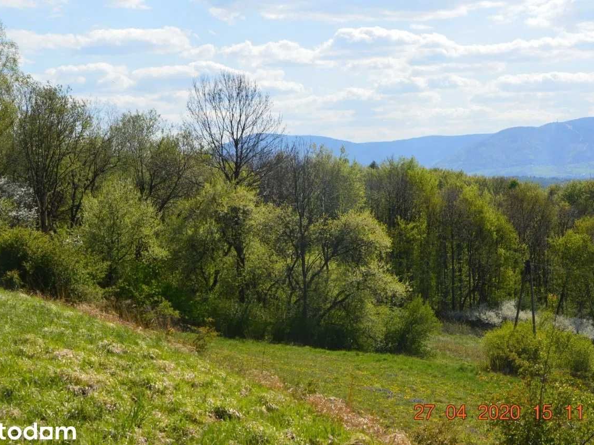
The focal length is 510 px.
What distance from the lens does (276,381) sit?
1495 cm

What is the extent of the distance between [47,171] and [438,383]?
3083cm

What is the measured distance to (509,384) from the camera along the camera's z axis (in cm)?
2386

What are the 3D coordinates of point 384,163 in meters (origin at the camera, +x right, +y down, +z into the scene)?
(11.72, -7.85, 68.44)

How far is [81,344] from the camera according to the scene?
13.0 meters

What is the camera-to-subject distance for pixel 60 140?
3660cm

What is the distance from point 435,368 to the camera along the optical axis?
2725 cm

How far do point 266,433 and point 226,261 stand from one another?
26255mm

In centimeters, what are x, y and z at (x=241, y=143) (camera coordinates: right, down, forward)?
(-450, -642, 4187)

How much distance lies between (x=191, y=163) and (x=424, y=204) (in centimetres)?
2955

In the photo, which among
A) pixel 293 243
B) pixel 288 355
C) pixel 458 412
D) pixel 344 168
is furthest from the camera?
pixel 344 168

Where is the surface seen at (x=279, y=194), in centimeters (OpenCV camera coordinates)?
(-152, -246, 4550)

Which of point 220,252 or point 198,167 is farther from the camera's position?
point 198,167

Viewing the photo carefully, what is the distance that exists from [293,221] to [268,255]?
9.49ft

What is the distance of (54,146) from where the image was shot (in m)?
36.9

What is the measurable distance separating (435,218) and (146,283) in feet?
131

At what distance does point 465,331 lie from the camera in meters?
51.6

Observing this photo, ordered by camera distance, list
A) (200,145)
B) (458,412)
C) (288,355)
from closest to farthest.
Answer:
(458,412) → (288,355) → (200,145)

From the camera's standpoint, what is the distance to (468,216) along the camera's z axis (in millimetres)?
60461

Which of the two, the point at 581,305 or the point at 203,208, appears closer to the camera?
the point at 203,208

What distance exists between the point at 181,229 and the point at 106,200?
5.30 m

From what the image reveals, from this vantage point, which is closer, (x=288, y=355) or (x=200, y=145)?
(x=288, y=355)

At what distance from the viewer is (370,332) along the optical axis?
33840mm
